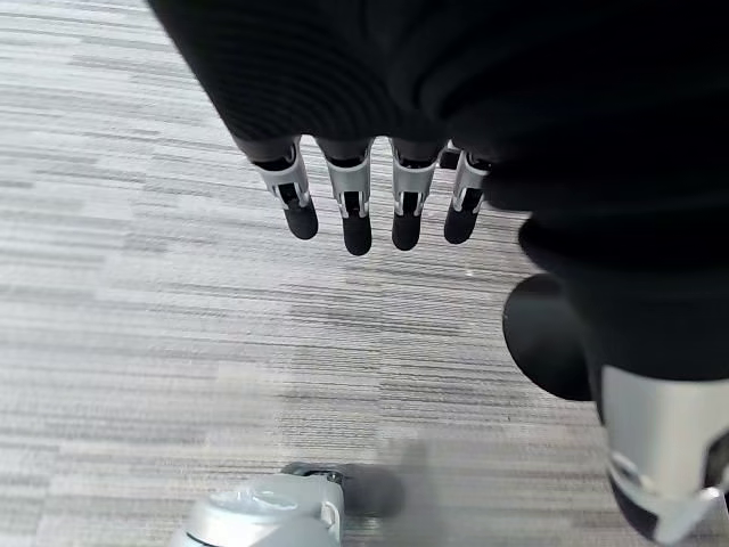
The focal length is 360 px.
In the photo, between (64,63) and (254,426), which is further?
(64,63)

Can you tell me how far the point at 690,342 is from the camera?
0.197 feet

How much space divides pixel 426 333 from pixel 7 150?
0.783m

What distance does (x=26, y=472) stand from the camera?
17.51 inches

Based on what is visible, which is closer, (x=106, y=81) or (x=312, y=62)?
(x=312, y=62)

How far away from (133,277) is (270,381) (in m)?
0.267

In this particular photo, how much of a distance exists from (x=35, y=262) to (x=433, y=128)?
0.698 meters

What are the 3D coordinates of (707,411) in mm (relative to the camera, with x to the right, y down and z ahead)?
(61, 22, 65)

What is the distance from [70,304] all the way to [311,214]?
1.822ft

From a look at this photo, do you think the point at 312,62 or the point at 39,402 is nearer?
the point at 312,62

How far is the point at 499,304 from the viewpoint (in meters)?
0.618

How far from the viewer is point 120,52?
0.726 meters

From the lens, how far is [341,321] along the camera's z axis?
1.866 feet

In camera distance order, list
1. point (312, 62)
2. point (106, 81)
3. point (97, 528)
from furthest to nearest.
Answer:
point (106, 81) > point (97, 528) > point (312, 62)

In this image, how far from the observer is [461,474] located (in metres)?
0.503

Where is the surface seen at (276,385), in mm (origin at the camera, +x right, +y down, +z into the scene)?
(-140, 133, 518)

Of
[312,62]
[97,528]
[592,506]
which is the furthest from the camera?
[592,506]

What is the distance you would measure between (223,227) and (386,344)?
335 millimetres

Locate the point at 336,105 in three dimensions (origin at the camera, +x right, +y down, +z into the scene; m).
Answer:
(-0.007, -0.039, 0.073)

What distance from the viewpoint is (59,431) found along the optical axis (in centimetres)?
46.7

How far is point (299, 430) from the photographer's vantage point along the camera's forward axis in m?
0.500

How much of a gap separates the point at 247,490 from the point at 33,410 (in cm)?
40.2

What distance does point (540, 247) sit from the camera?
0.073 metres
